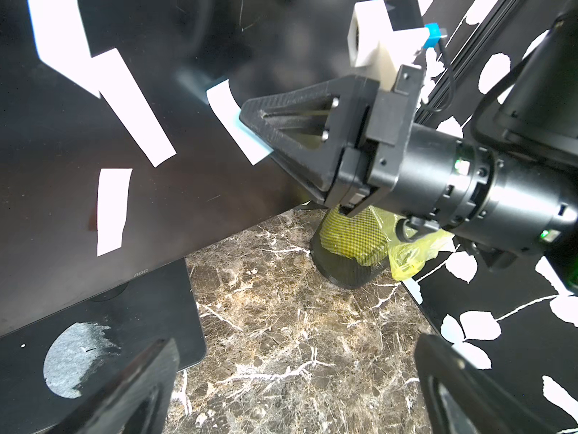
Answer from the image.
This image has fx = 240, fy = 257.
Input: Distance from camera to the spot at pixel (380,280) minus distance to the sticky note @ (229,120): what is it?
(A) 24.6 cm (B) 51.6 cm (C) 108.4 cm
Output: (B)
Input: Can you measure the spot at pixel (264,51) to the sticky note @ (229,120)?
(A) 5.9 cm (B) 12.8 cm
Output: (A)
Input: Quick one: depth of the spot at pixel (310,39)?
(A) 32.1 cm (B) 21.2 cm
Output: (B)
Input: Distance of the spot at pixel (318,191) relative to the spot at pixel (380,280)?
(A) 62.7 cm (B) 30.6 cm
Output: (A)
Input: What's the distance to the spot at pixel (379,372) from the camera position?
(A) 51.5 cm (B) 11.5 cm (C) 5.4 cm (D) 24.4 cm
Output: (A)
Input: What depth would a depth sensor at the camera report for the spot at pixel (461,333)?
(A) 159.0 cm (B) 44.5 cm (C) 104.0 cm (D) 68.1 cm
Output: (D)
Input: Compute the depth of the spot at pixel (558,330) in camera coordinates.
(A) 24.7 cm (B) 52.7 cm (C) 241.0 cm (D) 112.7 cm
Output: (B)
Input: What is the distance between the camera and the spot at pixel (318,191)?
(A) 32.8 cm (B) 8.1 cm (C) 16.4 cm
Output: (C)
